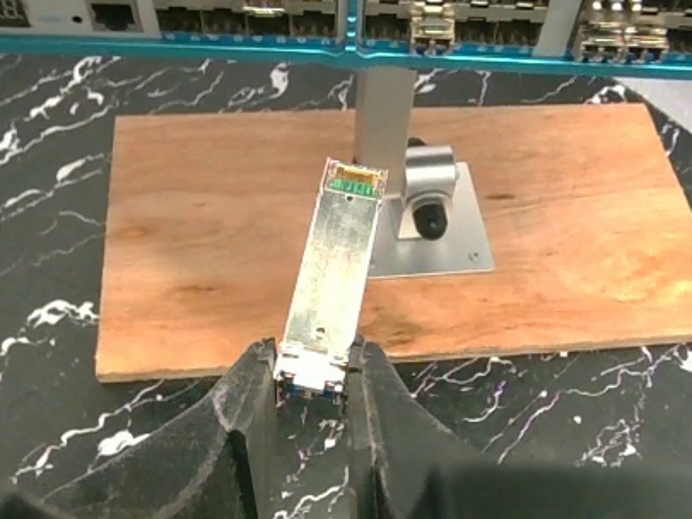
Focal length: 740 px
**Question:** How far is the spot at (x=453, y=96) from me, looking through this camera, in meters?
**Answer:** 0.635

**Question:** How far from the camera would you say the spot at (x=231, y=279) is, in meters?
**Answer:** 0.505

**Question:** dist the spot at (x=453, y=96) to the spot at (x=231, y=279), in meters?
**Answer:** 0.263

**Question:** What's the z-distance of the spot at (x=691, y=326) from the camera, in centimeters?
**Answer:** 50.9

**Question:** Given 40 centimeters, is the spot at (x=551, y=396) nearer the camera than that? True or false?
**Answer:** false

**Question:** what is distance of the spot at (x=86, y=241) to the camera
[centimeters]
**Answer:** 53.0

